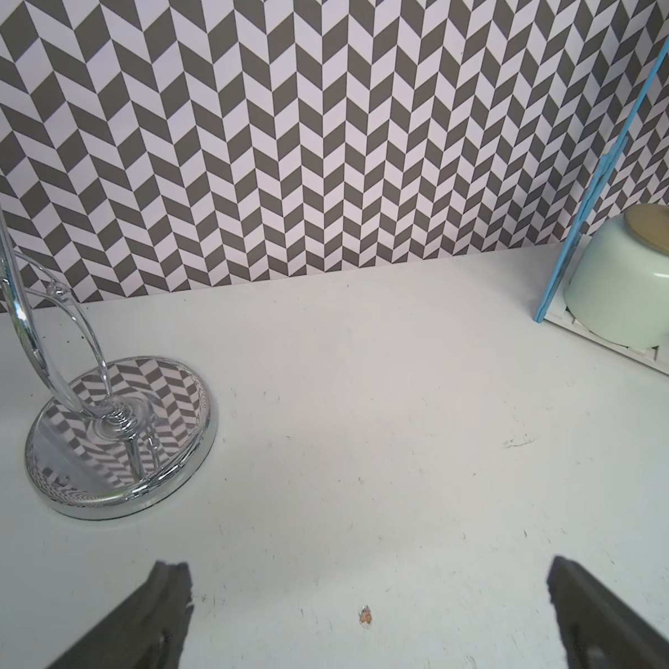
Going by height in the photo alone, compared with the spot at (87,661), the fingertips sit higher.
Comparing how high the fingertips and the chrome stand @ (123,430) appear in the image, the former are lower.
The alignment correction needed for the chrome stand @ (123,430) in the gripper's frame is 20 cm left and 11 cm down.
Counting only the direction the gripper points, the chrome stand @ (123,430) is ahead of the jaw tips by 20 cm.
